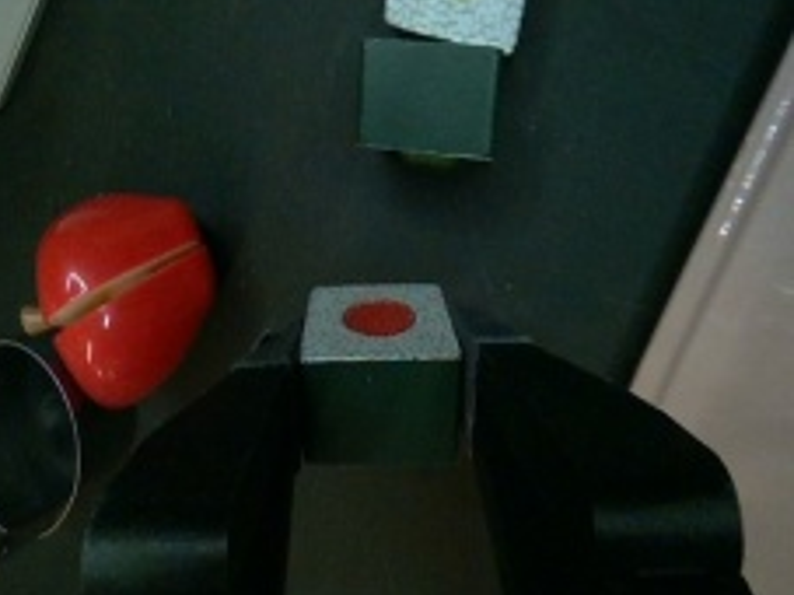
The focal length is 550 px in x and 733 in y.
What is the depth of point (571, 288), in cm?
17.9
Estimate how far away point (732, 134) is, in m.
0.162
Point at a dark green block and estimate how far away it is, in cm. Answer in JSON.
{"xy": [417, 96], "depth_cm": 15.0}
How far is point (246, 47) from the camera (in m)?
0.204
